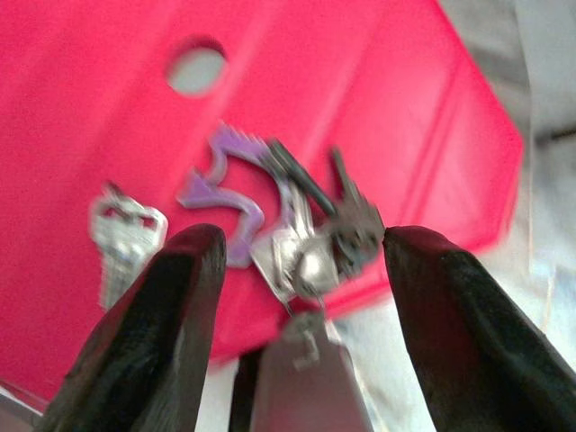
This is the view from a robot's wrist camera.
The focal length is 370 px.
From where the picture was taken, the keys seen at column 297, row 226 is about 14 centimetres away.
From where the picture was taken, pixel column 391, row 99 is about 18 centimetres away.
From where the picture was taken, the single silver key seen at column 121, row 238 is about 14 centimetres away.
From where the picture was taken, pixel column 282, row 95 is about 17 centimetres away.
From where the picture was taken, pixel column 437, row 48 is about 18 centimetres away.
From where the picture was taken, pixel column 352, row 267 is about 14 centimetres away.
